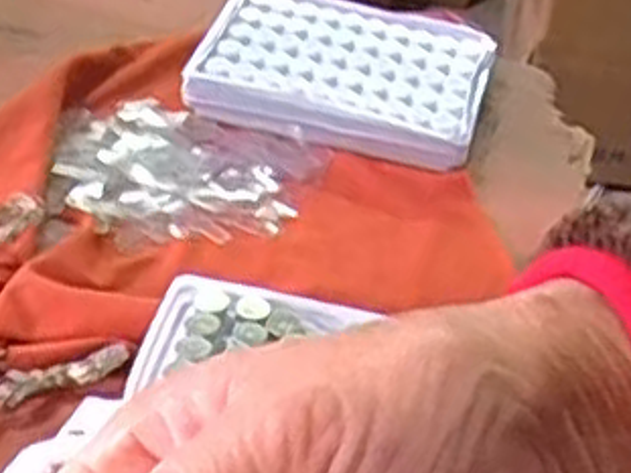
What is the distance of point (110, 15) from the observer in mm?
618

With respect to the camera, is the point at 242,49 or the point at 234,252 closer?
the point at 234,252

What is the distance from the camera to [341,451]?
229mm

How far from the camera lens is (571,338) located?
263 mm

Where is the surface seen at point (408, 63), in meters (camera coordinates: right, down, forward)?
(0.044, -0.081, 0.547)

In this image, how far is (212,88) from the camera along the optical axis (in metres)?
0.522

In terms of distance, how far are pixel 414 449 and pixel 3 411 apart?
0.193m

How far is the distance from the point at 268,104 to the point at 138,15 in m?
0.139

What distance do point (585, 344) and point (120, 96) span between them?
0.327m

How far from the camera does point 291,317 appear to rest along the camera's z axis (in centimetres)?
38.7

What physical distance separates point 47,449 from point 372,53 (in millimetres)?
265

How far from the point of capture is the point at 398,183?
505mm

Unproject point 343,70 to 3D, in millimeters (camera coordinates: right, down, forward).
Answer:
(13, -76, 538)

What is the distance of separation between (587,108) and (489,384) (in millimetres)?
1133

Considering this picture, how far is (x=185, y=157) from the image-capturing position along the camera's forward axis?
50.5cm

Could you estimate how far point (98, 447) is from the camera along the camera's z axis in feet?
0.829

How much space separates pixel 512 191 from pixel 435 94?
2.28 inches

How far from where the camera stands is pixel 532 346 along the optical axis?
0.844 feet

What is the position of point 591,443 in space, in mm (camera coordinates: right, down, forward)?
(62, 46, 264)
